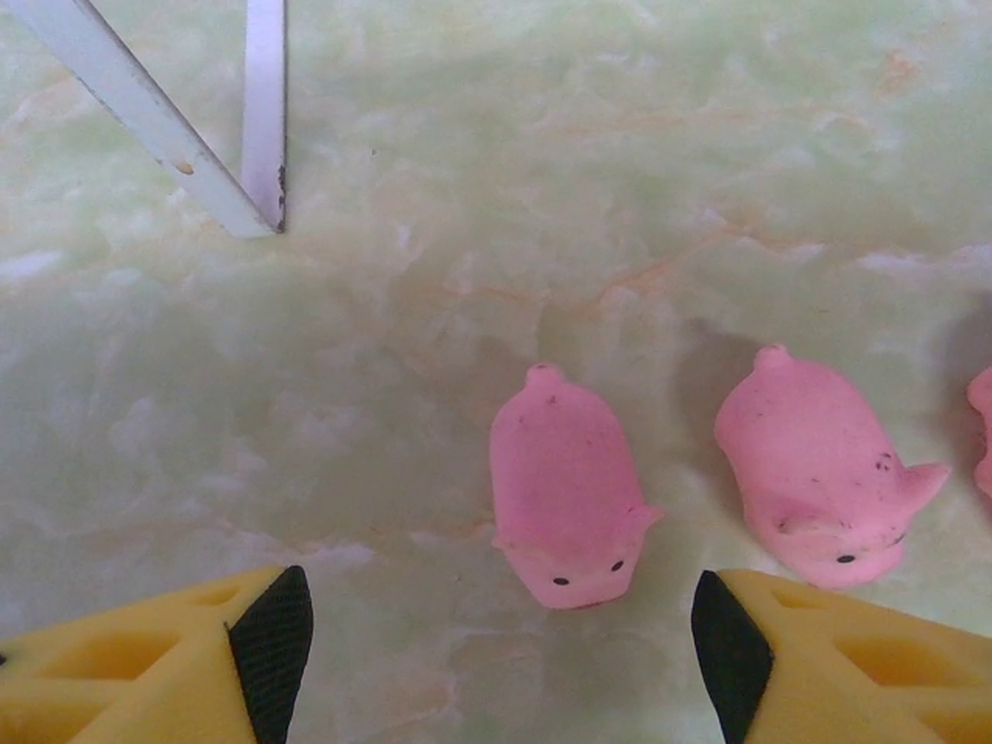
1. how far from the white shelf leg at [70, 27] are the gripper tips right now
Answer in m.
The white shelf leg at [70, 27] is 0.109m away.
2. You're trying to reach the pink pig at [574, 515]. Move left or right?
Right!
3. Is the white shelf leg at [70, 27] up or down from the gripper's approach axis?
Go up.
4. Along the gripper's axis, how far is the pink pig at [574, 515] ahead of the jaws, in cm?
2.0cm more.
